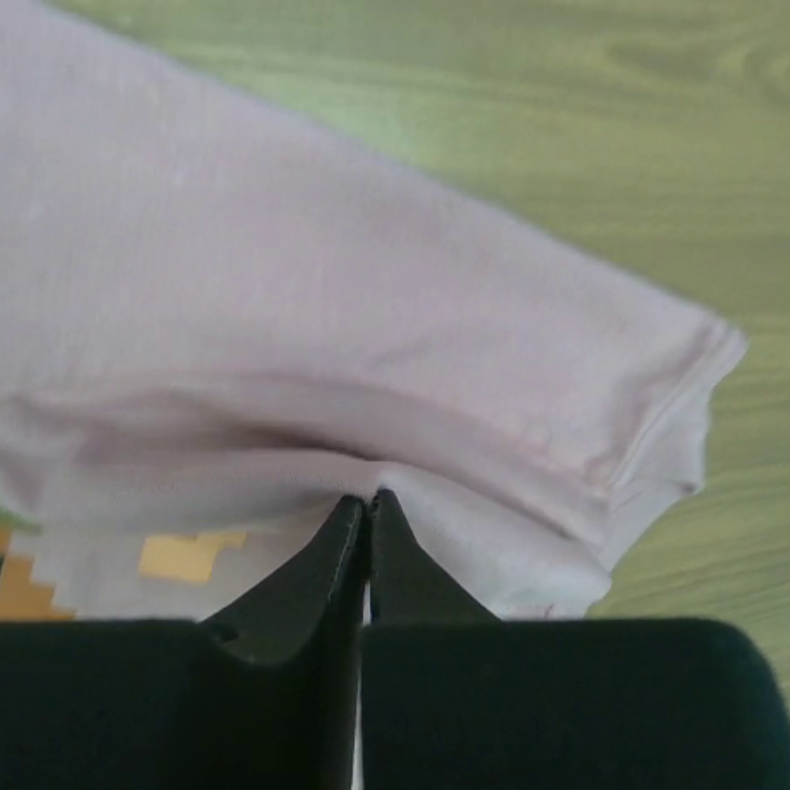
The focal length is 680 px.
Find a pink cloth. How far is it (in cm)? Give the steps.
Pixel: (143, 302)
Edge pixels: (152, 529), (317, 127)
Span in pixels = √((317 - 152)² + (529 - 127)²) = 435 px
True span ≈ 11.9 cm
Depth = focal length · true span / span in pixels = 680 · 11.9 / 435 = 18.6 cm
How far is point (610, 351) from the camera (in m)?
0.235
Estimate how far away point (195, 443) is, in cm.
18.9
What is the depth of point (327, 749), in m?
0.065
